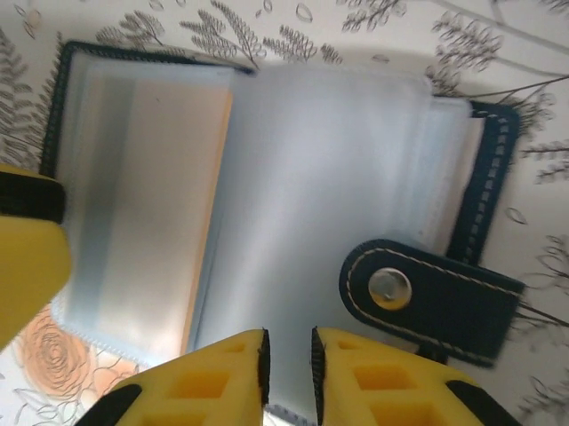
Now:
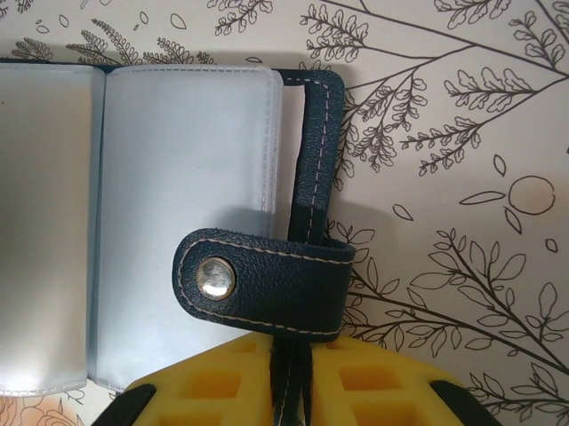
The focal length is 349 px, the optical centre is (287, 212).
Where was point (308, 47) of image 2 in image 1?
[438, 53]
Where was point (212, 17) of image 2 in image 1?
[341, 12]
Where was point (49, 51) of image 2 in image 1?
[160, 25]
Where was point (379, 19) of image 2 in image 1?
[514, 32]
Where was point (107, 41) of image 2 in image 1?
[225, 23]
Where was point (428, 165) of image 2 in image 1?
[546, 175]
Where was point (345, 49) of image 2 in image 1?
[476, 58]
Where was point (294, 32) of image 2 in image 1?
[425, 36]
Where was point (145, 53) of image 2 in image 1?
[265, 39]
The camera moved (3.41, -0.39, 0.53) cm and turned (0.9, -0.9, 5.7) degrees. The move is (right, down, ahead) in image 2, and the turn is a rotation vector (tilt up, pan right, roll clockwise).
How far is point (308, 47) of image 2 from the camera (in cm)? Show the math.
Match in image 1: (438, 53)
Lens distortion: small
Without the rotation = (438, 53) rotated by (-0.9, 0.9, -5.7) degrees = (427, 44)
Shift in x = 427 - 308 = 119 px
Pixels from centre = 427 - 287 = 140 px
Depth = (focal length * move right - pixels from centre * move ahead) / shift = (349 * 3.41 - 140 * 0.53) / 119 = (1190.09 - 74.2) / 119 = 1115.89 / 119 = 9.4 cm
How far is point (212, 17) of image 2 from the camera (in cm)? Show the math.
Match in image 1: (341, 12)
Lens distortion: small
Without the rotation = (341, 12) rotated by (-0.9, 0.9, -5.7) degrees = (326, 14)
Shift in x = 326 - 212 = 114 px
Pixels from centre = 326 - 287 = 39 px
Depth = (focal length * move right - pixels from centre * move ahead) / shift = (349 * 3.41 - 39 * 0.53) / 114 = (1190.09 - 20.67) / 114 = 1169.42 / 114 = 10.3 cm
